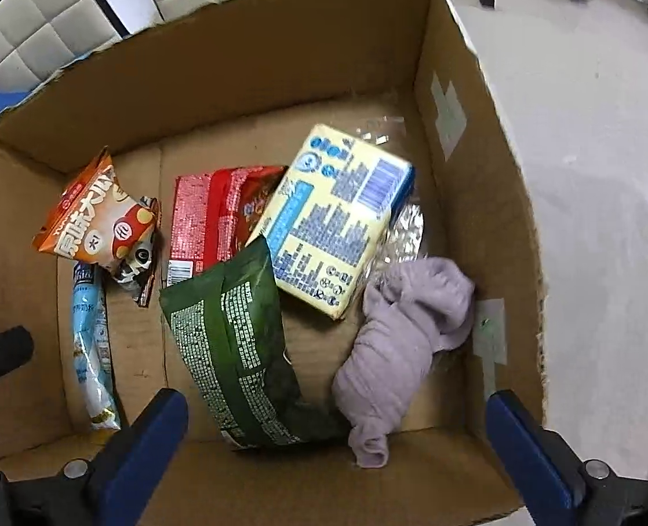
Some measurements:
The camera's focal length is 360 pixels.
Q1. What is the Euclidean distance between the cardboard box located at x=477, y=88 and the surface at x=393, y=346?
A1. 5 inches

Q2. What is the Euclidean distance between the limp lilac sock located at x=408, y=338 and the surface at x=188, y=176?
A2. 7 inches

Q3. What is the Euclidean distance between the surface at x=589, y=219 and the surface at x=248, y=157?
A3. 10 inches

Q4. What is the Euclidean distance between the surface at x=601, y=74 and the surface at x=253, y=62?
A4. 66 inches

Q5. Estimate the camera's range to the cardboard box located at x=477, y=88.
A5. 5 inches, roughly.

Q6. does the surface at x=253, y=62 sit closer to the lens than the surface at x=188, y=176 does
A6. yes

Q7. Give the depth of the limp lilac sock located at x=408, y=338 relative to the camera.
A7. I'd estimate 7 inches.

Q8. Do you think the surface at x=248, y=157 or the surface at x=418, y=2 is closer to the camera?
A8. The surface at x=418, y=2 is closer to the camera.

